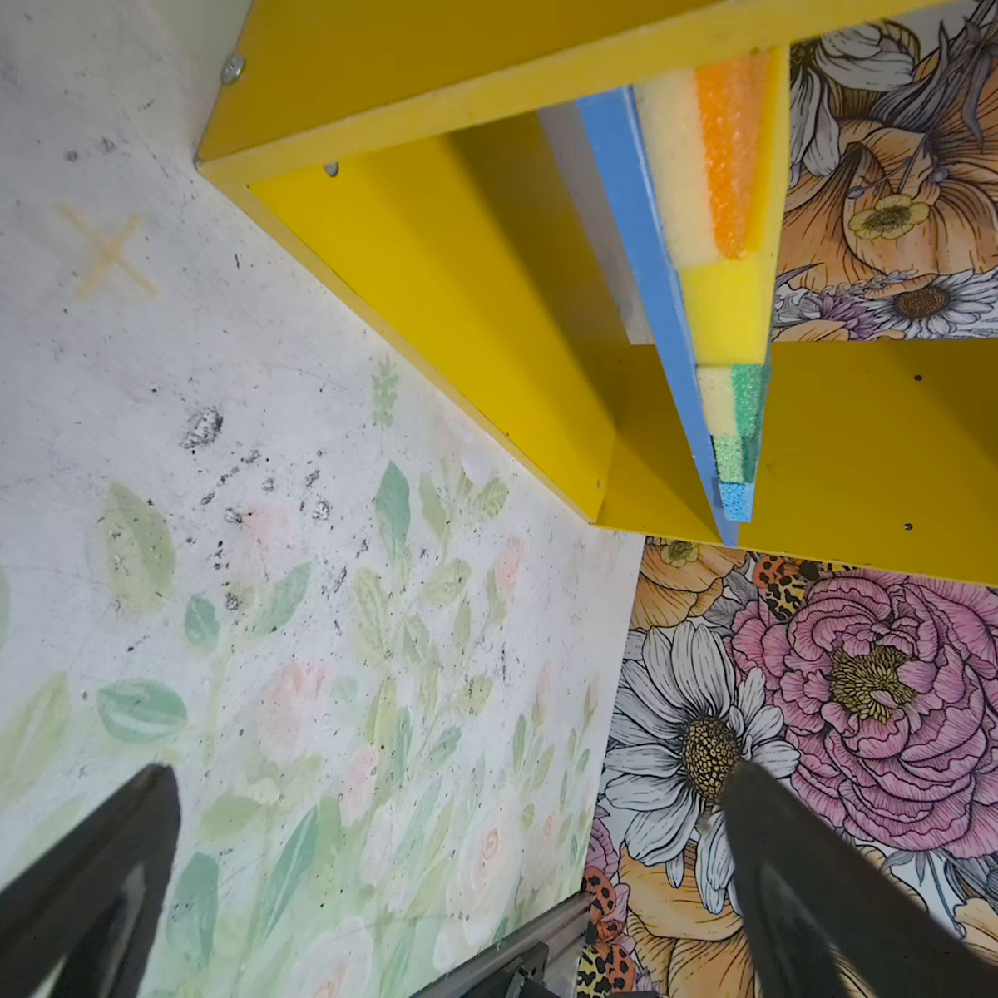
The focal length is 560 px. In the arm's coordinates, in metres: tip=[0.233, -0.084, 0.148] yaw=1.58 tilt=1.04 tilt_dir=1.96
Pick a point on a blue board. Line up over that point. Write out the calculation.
Blue board: pixel (635, 217)
Going straight down, the gripper lands at: (51, 625)
Gap right in the image ≈ 0.101 m
Gap up in the image ≈ 0.111 m
Image right, in the arm's axes = (cos(yaw), sin(yaw)) = (cos(1.58), sin(1.58)) = (-0.009, 1.000)
Image up, in the arm's axes = (-sin(yaw), cos(yaw)) = (-1.000, -0.009)
Move = gap right * image right + gap up * image up = 0.101 * (-0.009, 1.000) + 0.111 * (-1.000, -0.009) = (-0.112, 0.100) m
New position = tip + move = (0.233, -0.084) + (-0.112, 0.100) = (0.121, 0.016) m
Length of the move = sqrt((-0.112)^2 + 0.100^2) = 0.150 m
Lined up already (within 0.02 m)? 0.150 >= 0.02, so no
